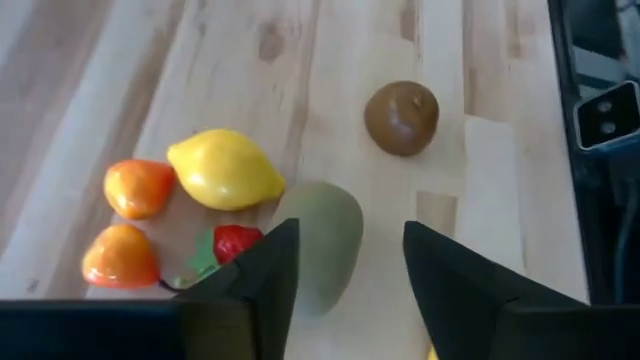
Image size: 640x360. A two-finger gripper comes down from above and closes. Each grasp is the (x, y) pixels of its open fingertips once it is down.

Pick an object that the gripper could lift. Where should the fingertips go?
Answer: [[164, 146], [298, 203]]

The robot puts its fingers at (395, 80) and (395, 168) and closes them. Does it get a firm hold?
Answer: Yes

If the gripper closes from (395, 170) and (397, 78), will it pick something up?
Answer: Yes

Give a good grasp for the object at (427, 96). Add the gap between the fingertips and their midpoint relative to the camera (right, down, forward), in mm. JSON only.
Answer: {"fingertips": [[359, 88], [435, 157]], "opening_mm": 71, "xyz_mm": [52, -42, 226]}

